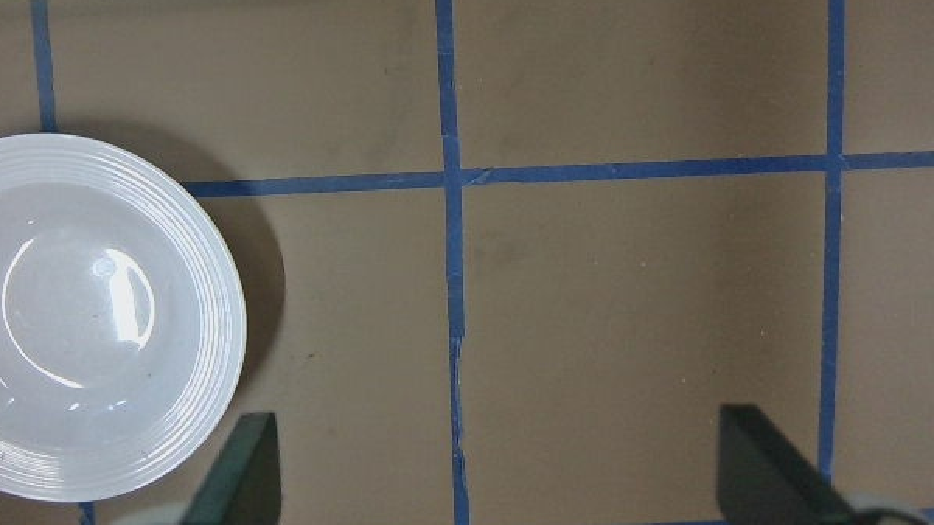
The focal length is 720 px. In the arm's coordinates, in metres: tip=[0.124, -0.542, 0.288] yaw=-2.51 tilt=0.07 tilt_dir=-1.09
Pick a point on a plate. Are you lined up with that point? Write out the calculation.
Plate: at (92, 319)
Where the gripper would land: (456, 235)
Gap right in the image ≈ -0.230 m
Gap up in the image ≈ -0.047 m
Image right, in the arm's axes = (cos(yaw), sin(yaw)) = (cos(-2.51), sin(-2.51)) = (-0.807, -0.590)
Image up, in the arm's axes = (-sin(yaw), cos(yaw)) = (0.590, -0.807)
Move = gap right * image right + gap up * image up = -0.230 * (-0.807, -0.590) + (-0.047) * (0.590, -0.807) = (0.158, 0.174) m
Goal = tip + move = (0.124, -0.542) + (0.158, 0.174) = (0.282, -0.368) m
Length of the move = sqrt(0.158^2 + 0.174^2) = 0.235 m
Lined up (within 0.02 m)? 0.235 >= 0.02, so no
